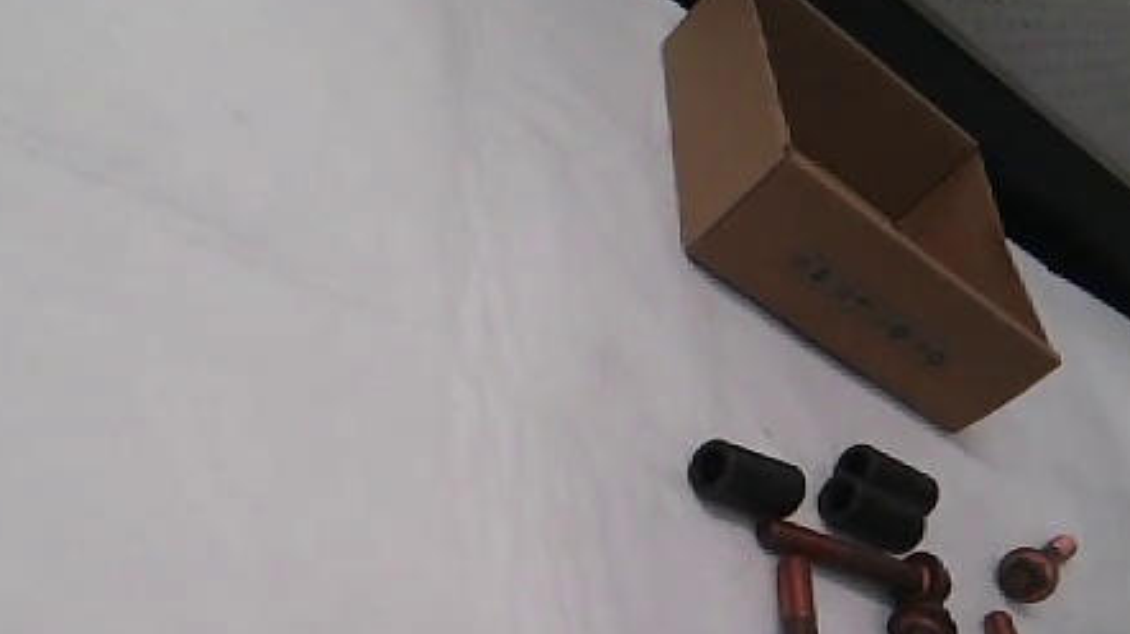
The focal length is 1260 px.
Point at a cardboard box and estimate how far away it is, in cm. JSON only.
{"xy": [834, 195], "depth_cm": 43.0}
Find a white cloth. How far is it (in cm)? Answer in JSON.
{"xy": [193, 348], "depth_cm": 28.3}
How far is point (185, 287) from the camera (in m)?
0.29
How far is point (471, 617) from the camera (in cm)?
29.0
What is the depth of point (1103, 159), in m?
0.70
